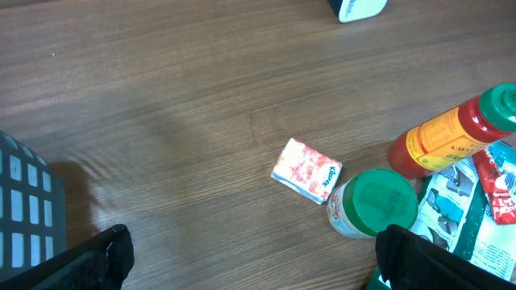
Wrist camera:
To grab the red wrapper seen at [492, 178], do I steer left or right?
Right.

Robot, how far forward along the gripper's axis is the red wrapper seen at [492, 178] from your fingertips (millimeters)?
208 millimetres.

